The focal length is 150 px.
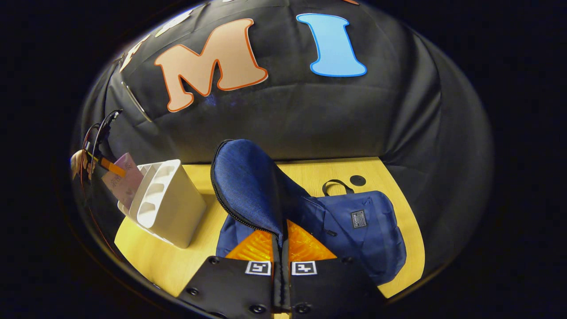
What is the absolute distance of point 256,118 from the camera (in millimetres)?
403

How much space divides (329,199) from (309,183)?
0.130m

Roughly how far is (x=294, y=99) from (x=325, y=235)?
386mm

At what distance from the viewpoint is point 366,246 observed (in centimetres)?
20.2

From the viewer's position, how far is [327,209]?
299 mm

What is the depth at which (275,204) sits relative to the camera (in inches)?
5.04

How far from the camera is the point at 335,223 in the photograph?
0.877ft

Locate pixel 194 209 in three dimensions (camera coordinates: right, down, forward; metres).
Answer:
(-0.271, 0.158, 0.346)

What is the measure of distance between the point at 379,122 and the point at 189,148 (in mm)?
739

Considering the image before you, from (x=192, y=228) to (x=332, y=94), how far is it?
598 millimetres

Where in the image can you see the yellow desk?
(155, 262)

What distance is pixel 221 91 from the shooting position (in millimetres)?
329

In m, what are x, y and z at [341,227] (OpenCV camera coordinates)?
(0.126, 0.156, 0.258)

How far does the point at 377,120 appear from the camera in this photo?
0.373 metres

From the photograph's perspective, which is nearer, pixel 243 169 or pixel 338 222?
pixel 243 169

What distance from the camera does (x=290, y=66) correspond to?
281 millimetres

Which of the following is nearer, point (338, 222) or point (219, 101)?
point (338, 222)

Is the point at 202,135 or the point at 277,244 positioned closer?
the point at 277,244
